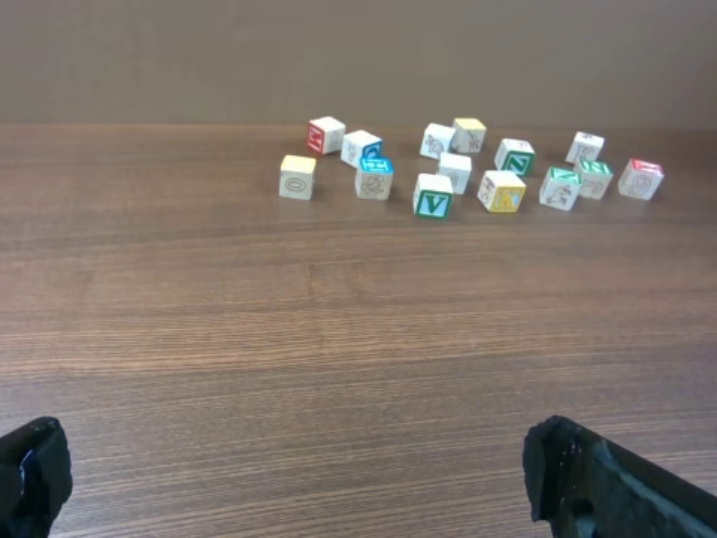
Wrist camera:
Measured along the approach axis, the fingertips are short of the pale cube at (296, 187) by 375 millimeters.
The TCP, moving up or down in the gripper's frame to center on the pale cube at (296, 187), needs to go 60 millimeters down.
